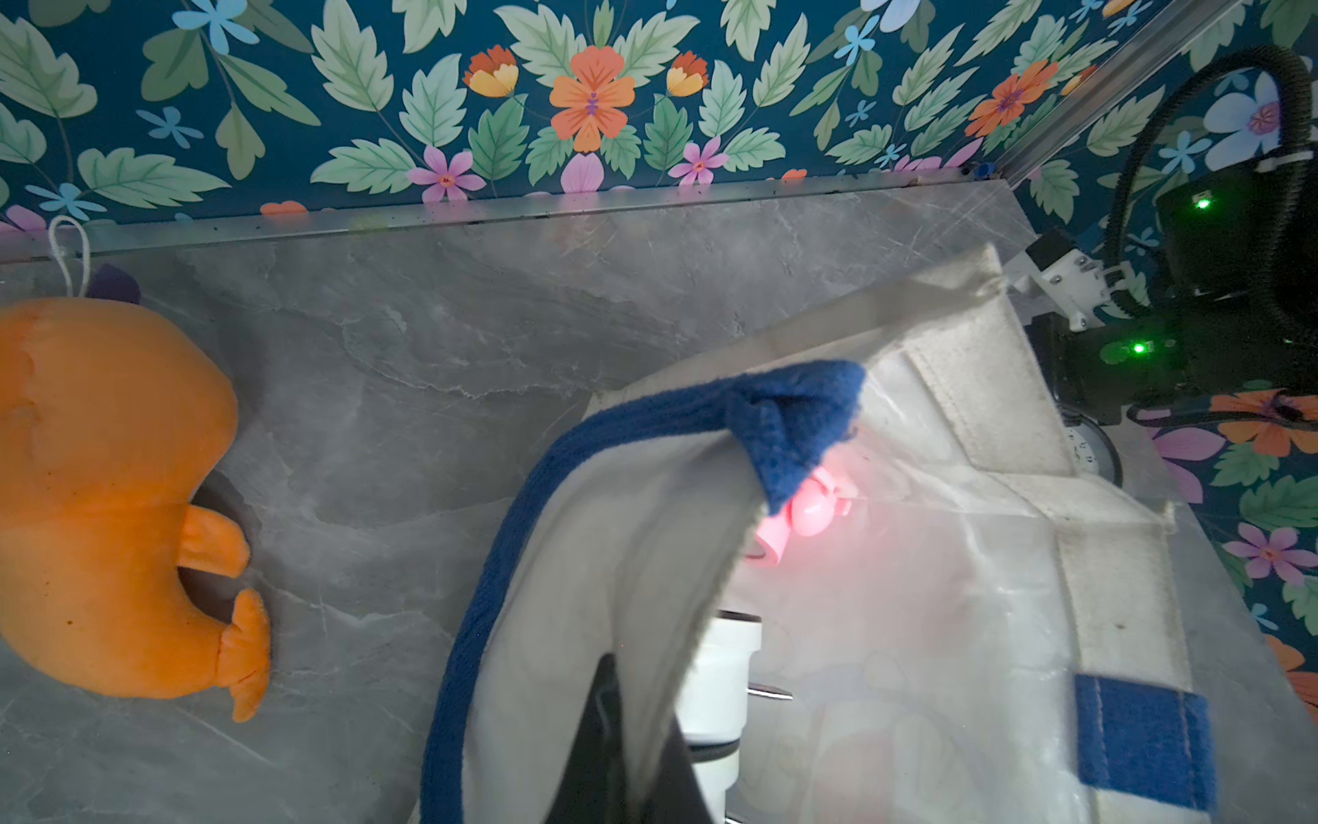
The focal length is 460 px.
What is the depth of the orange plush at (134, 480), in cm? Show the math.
Real span ≈ 19.4 cm
Edge pixels: (134, 305), (134, 696)
Apparent span = 696 - 305 = 391 px
Depth = focal length × real span / apparent span = 460 × 19.4 / 391 = 22.8 cm
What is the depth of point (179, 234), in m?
0.34
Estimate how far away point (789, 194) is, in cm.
50.4
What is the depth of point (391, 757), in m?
0.27
